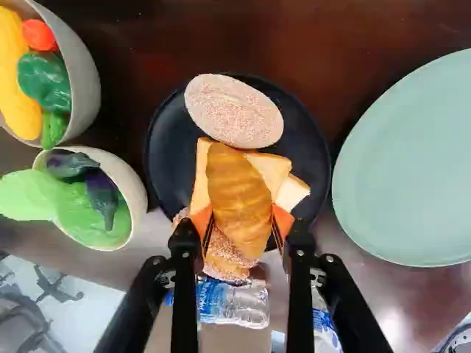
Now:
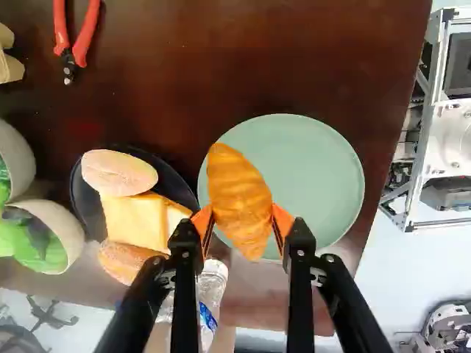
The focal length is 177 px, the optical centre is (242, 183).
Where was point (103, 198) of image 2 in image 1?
[201, 149]
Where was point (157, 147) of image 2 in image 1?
[291, 86]
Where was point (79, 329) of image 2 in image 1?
[84, 306]
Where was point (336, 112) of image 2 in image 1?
out of view
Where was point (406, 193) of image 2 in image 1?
out of view
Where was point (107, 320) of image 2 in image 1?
[114, 299]
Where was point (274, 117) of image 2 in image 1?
out of view
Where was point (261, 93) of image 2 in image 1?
out of view
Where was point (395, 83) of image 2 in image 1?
out of view
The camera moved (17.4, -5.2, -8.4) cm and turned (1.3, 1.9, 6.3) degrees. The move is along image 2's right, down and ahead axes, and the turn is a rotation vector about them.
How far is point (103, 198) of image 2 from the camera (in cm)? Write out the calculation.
Match in image 1: (201, 149)
Lens distortion: small
Corrected for the turn = (201, 149) rotated by (-1.3, -1.9, -6.3) degrees = (192, 158)
Shift in x = 192 − 103 = 89 px
Pixels from centre = 192 − 242 = -50 px
Depth = (focal length × move right − pixels from centre × move ahead) / shift = (177 × 17.4 − (-50) × (-8.4)) / 89 = (3079.8 − 420) / 89 = 2659.8 / 89 = 29.9 cm
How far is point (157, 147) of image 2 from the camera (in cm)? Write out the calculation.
Match in image 1: (291, 86)
Lens distortion: small
Corrected for the turn = (291, 86) rotated by (-1.3, -1.9, -6.3) degrees = (274, 88)
Shift in x = 274 − 157 = 117 px
Pixels from centre = 274 − 242 = 32 px
Depth = (focal length × move right − pixels from centre × move ahead) / shift = (177 × 17.4 − 32 × (-8.4)) / 117 = (3079.8 − (-268.8)) / 117 = 3348.6 / 117 = 28.6 cm
